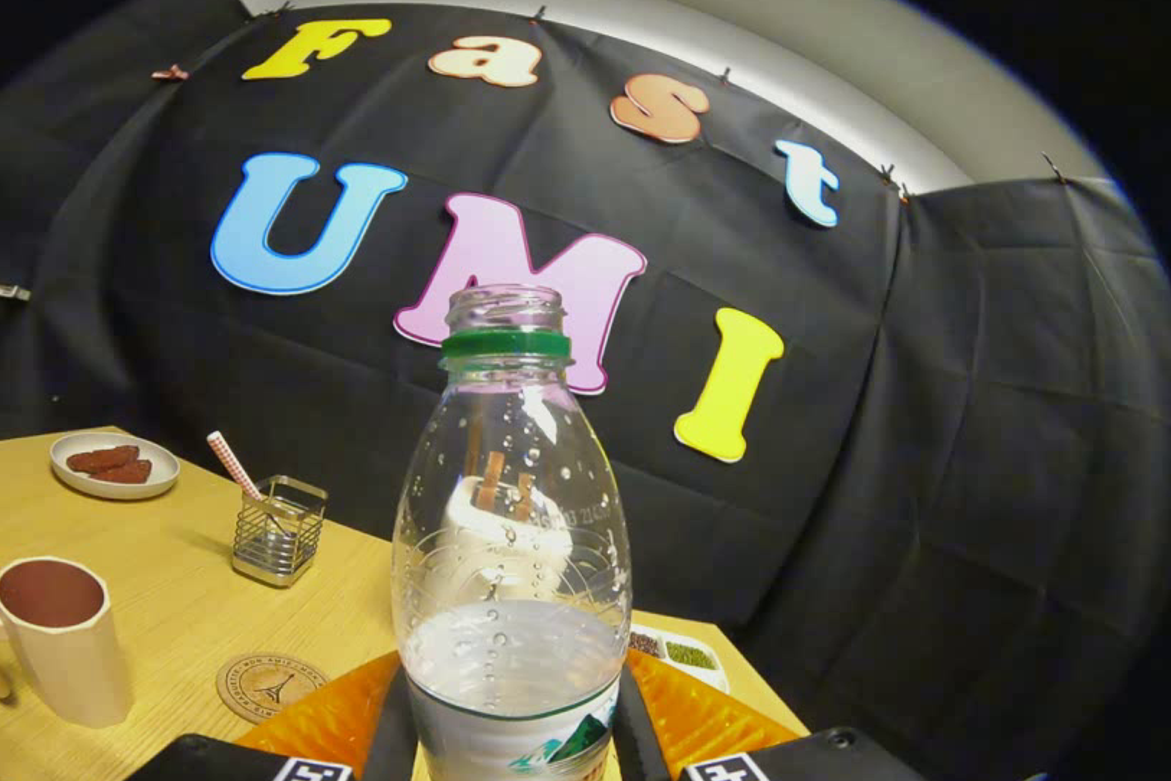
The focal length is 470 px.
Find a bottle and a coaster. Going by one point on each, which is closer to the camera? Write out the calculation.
Bottle: pixel (509, 542), depth ≈ 9.6 cm
Coaster: pixel (265, 679), depth ≈ 26.2 cm
Compare the depths: 9.6 < 26.2
Closer to the camera: bottle
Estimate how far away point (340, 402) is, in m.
0.698
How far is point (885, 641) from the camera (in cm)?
64.8
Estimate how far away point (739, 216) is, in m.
0.725
